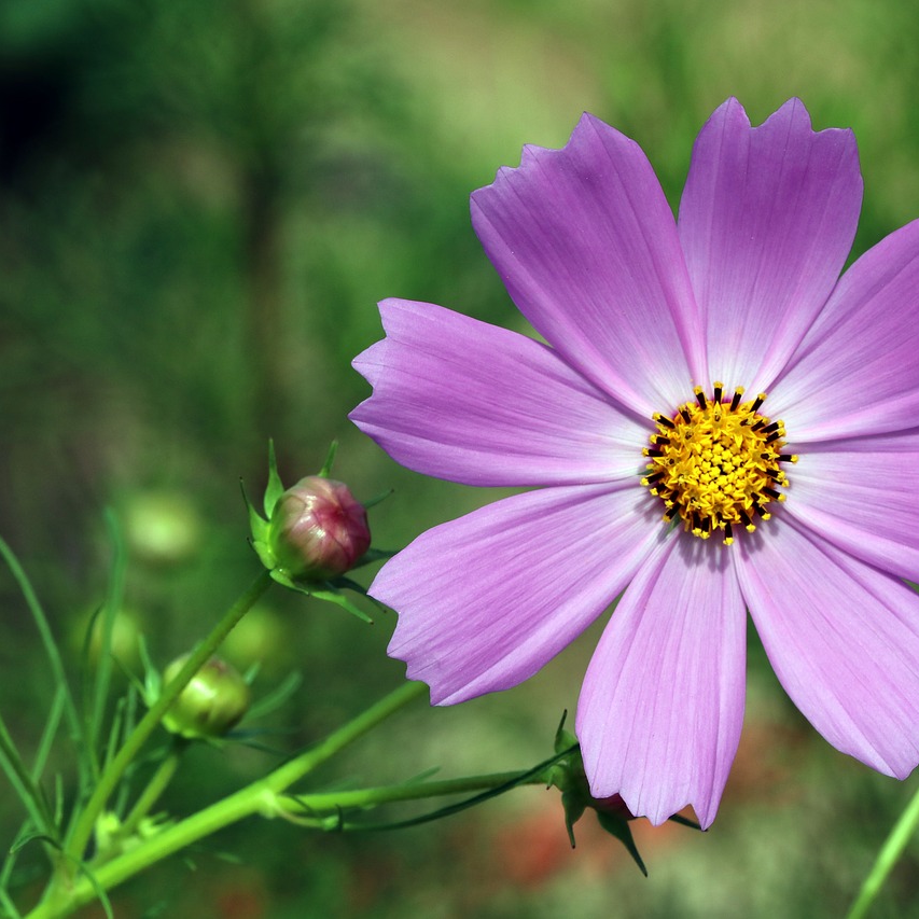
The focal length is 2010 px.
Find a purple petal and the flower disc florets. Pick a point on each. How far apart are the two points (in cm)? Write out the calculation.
Purple petal: at (597, 264), depth ≈ 19.9 cm
Flower disc florets: at (716, 463), depth ≈ 21.8 cm
Offset across the image ≈ 2.3 cm
Depth offset = 21.8 - 19.9 = 1.9 cm
Total distance = √(offset across the image² + depth offset²) = √(2.3² + 1.9²) = 3.0 cm
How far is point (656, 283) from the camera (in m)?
0.205
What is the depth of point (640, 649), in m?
0.200
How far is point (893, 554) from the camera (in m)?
0.205
